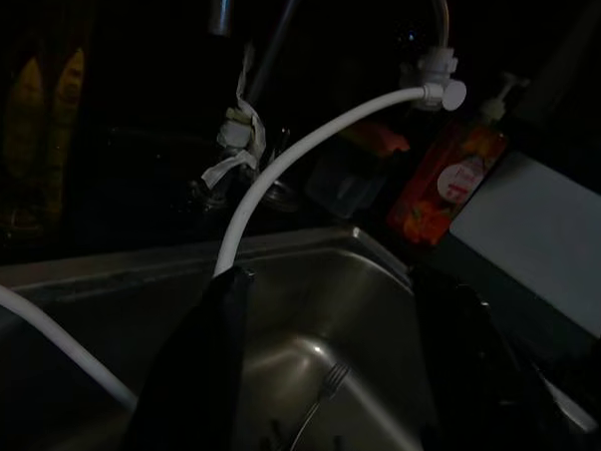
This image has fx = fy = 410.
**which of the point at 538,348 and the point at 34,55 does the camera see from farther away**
The point at 538,348

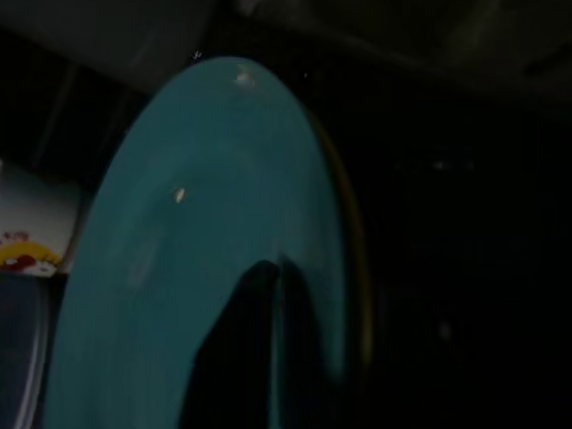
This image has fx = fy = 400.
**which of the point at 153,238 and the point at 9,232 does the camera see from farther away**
The point at 9,232

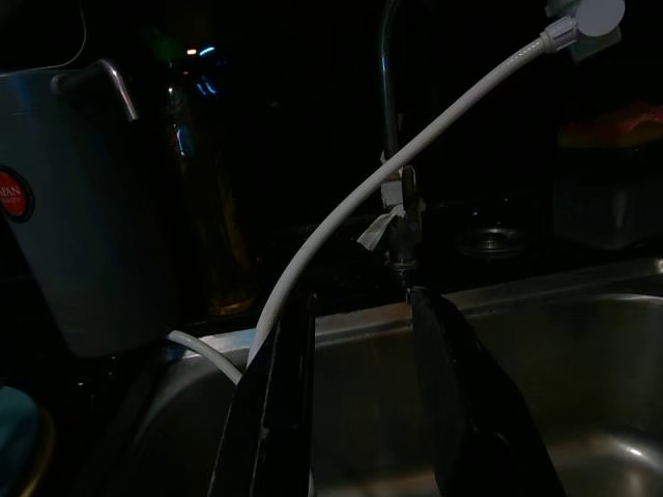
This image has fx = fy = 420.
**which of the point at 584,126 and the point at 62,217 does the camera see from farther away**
The point at 584,126

